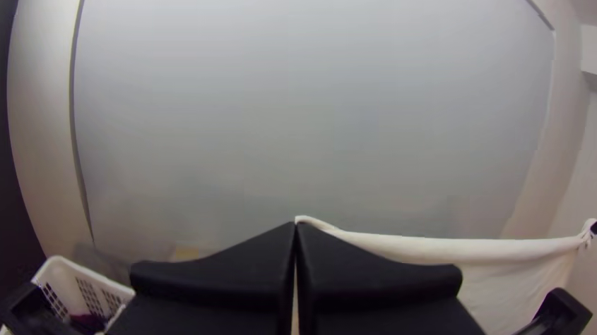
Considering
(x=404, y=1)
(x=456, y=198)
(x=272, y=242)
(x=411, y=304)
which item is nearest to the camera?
(x=411, y=304)

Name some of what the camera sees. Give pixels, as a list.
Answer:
- white plastic basket [78,284]

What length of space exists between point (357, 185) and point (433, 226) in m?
0.351

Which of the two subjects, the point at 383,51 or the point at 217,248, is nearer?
the point at 383,51

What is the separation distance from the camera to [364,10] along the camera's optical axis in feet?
1.636

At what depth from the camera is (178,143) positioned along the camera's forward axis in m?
0.578

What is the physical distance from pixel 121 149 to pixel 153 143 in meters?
0.126

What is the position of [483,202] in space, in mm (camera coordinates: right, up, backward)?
(697, -132, -717)

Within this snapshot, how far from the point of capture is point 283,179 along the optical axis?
639 millimetres

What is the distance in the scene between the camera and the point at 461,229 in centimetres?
75.0

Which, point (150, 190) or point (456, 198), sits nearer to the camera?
point (150, 190)

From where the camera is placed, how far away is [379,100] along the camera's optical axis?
0.588 meters

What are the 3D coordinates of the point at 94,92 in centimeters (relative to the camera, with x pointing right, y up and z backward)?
(-60.0, 22.1, -50.3)

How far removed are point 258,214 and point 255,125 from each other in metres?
0.247

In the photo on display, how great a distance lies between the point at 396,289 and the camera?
38mm

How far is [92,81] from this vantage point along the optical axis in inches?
19.42

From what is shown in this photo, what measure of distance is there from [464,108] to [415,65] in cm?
22.2

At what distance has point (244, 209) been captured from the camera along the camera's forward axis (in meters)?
0.659
